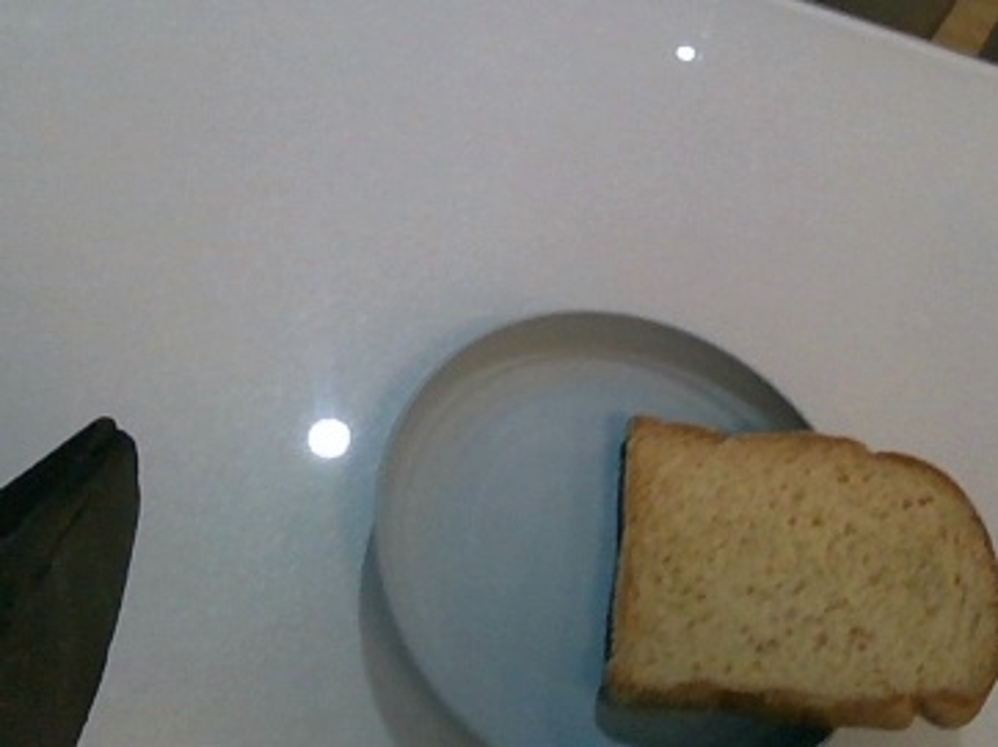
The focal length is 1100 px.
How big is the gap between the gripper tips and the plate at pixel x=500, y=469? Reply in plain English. From the end effector fingertips to the plate at pixel x=500, y=469 it is 0.346 m.
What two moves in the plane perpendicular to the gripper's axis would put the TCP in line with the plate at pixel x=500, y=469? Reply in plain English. The sideways and vertical offset from the gripper's axis to the plate at pixel x=500, y=469 is 0.002 m left and 0.232 m down.
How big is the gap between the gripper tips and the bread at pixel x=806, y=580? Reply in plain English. From the end effector fingertips to the bread at pixel x=806, y=580 it is 0.328 m.
